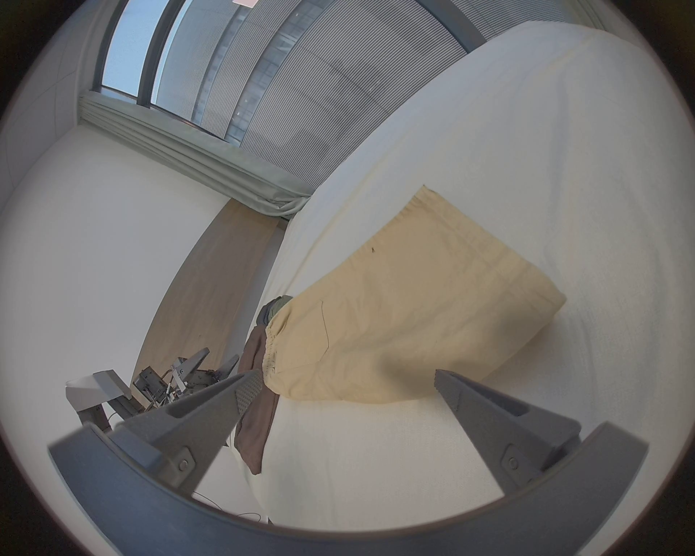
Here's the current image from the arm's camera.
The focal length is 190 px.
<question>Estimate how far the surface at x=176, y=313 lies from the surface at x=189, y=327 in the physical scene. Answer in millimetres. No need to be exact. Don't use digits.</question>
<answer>Ninety-eight millimetres</answer>
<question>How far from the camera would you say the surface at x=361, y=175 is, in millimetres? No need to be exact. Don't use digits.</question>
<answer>Five hundred seventy-two millimetres</answer>
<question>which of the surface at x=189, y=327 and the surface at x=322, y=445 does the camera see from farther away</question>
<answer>The surface at x=189, y=327</answer>
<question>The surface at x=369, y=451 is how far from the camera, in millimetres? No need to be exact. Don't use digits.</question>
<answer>One hundred sixty-four millimetres</answer>
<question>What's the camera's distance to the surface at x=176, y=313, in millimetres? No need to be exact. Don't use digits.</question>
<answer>Seven hundred twenty-three millimetres</answer>
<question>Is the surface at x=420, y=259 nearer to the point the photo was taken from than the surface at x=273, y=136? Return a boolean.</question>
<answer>True</answer>
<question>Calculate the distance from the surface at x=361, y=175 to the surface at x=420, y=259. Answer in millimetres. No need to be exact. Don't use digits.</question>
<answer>Four hundred sixty-five millimetres</answer>
